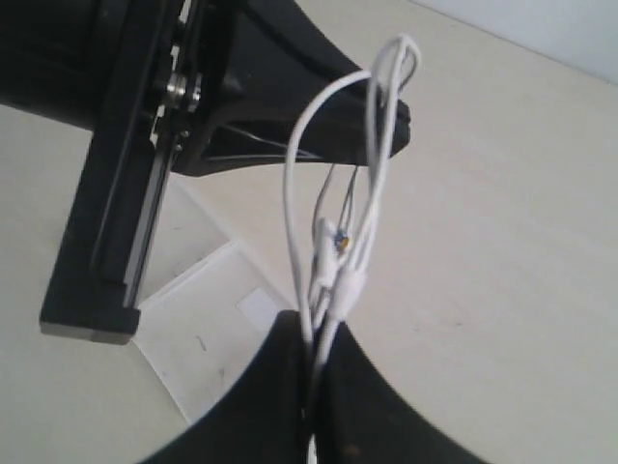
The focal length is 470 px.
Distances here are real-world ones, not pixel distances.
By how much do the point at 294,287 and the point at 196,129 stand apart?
270 mm

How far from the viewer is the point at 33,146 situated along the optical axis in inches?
19.37

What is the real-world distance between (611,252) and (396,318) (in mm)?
194

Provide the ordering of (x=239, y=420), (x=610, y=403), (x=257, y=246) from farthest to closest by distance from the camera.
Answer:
(x=257, y=246), (x=610, y=403), (x=239, y=420)

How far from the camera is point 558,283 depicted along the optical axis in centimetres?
38.7

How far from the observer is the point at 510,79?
53.4 centimetres

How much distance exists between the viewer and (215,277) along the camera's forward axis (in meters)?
0.397

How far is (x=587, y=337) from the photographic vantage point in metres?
0.361

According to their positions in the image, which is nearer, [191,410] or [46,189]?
[191,410]

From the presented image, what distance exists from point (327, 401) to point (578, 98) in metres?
0.540

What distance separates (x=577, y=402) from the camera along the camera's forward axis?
0.334m

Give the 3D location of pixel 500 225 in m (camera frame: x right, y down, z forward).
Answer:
(0.170, 0.011, 0.421)

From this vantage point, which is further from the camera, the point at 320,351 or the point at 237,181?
the point at 237,181

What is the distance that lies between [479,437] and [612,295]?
16.2 centimetres

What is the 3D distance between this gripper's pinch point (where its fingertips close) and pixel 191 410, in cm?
25.5

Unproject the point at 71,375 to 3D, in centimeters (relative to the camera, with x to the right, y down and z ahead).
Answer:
(-17.3, 12.0, 35.4)

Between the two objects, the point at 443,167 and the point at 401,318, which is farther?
the point at 443,167

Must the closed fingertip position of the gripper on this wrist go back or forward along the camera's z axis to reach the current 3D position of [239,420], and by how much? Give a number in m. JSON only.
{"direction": "back", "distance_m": 0.049}

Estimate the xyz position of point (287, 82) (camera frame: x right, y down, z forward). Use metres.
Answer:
(-0.005, -0.035, 0.129)

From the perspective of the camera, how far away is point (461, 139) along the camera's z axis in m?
0.483

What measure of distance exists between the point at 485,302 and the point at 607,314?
0.300 ft

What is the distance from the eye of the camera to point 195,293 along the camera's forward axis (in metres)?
0.389

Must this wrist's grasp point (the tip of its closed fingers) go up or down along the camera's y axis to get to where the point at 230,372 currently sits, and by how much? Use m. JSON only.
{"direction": "down", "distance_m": 0.085}

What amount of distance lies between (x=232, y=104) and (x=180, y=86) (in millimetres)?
14

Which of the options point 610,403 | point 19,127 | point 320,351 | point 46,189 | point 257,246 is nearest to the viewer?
point 320,351

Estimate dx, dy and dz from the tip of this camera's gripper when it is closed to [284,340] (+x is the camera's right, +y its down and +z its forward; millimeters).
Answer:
(-4, -6, -22)

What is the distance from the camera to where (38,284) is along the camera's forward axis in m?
0.398
